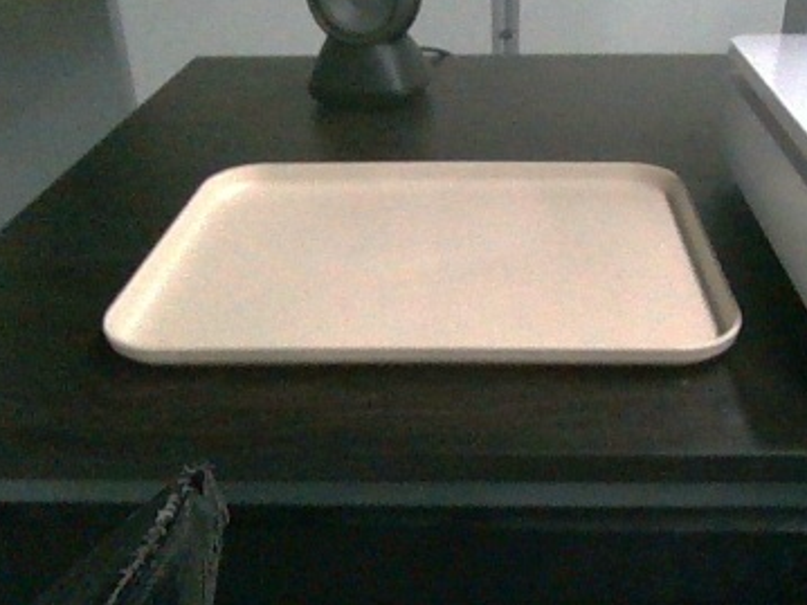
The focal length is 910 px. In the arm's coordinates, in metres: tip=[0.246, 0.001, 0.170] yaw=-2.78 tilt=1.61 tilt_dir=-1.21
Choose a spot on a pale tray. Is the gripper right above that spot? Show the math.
Pale tray: pixel (293, 262)
Going straight down, the gripper lands: below the image
Offset right in the image: about -0.125 m
Offset up in the image: about 0.374 m
Image right, in the arm's axes = (cos(yaw), sin(yaw)) = (cos(-2.78), sin(-2.78)) = (-0.935, -0.354)
Image up, in the arm's axes = (-sin(yaw), cos(yaw)) = (0.354, -0.935)
Move = offset right * image right + offset up * image up = -0.125 * (-0.935, -0.354) + 0.374 * (0.354, -0.935) = (0.249, -0.305) m
Target = tip + move = (0.246, 0.001) + (0.249, -0.305) = (0.495, -0.304) m
Distance to move = sqrt(0.249^2 + (-0.305)^2) = 0.394 m
Lined up (within 0.02 m)? 0.394 >= 0.02, so no
